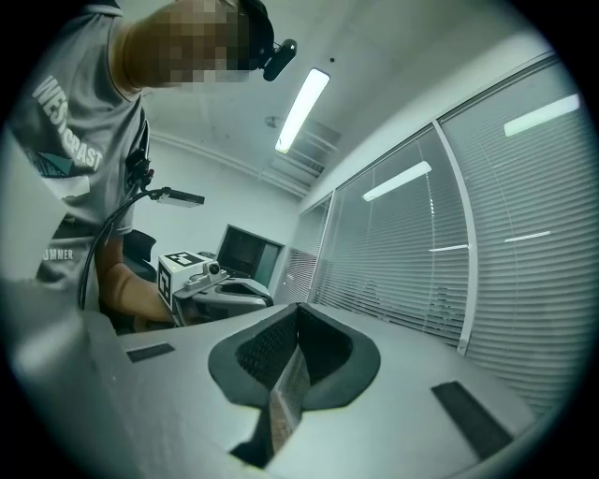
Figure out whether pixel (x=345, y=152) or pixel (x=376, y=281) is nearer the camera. Pixel (x=376, y=281).
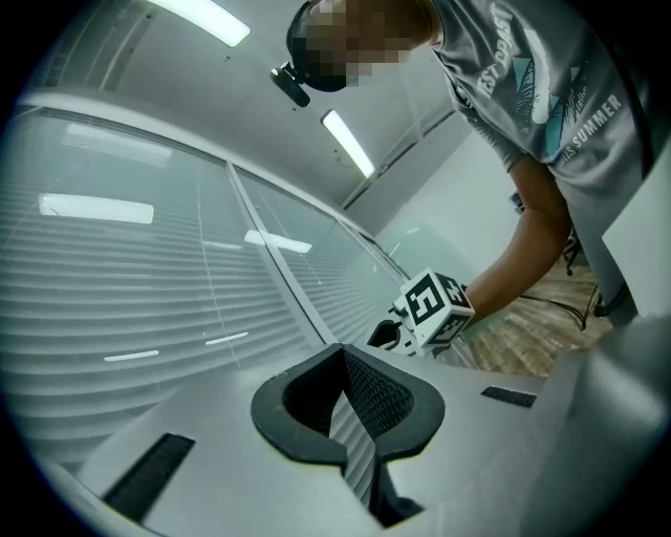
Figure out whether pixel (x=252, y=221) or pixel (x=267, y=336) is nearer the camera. Pixel (x=267, y=336).
